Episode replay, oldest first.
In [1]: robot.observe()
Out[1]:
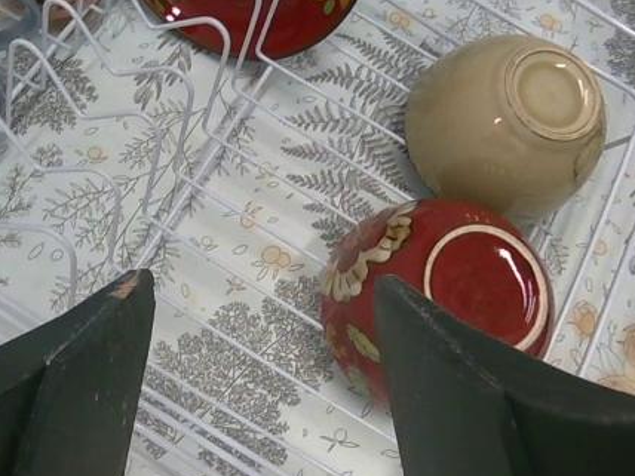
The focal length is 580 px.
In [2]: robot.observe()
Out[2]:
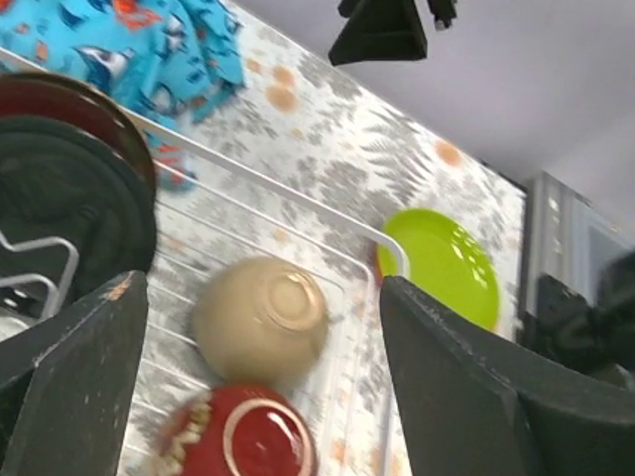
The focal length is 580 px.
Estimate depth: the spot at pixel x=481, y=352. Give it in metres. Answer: 0.096 meters.
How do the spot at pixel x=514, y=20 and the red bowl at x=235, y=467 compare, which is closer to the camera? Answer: The red bowl at x=235, y=467.
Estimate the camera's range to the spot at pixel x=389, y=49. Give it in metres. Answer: 0.449 meters.
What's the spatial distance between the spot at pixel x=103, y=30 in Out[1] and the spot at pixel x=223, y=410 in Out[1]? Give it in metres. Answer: 0.236 meters.
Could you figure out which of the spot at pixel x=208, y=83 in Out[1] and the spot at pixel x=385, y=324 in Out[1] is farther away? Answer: The spot at pixel x=208, y=83 in Out[1].
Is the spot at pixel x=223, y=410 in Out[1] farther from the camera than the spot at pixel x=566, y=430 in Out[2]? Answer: Yes.
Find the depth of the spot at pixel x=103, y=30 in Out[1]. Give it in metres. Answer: 0.343 meters.
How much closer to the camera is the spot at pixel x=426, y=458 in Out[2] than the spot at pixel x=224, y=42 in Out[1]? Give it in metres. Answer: 0.226 meters.
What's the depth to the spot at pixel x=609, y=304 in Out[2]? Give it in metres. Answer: 0.579 meters.
